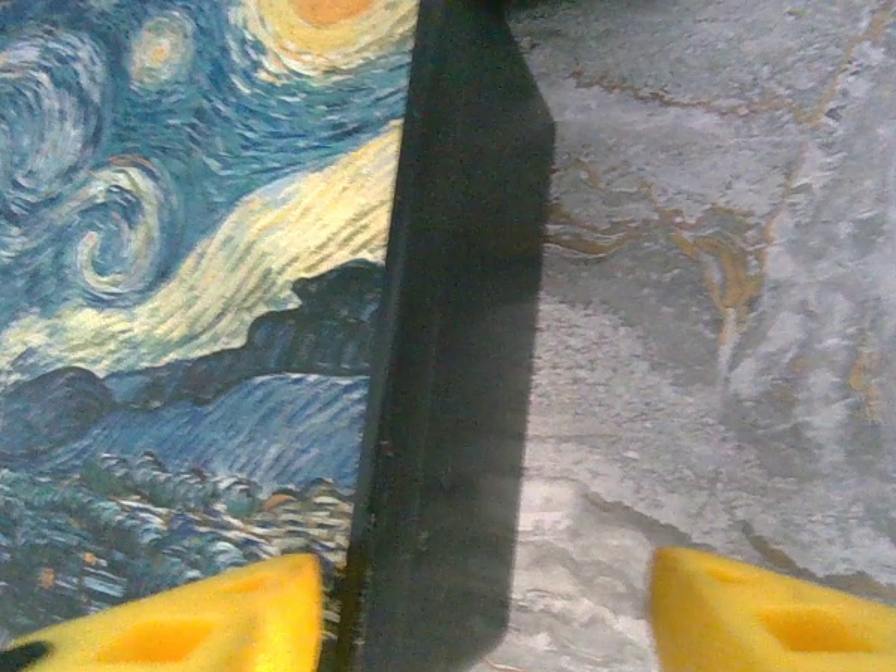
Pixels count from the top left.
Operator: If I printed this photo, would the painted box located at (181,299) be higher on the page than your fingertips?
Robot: Yes.
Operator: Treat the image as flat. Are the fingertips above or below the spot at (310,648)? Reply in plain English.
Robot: In the image, the fingertips are above the spot at (310,648).
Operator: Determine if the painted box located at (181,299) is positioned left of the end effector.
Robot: Yes
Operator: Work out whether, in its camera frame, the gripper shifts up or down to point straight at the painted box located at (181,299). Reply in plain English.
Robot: In the gripper's camera frame, the direction toward the painted box located at (181,299) is up.
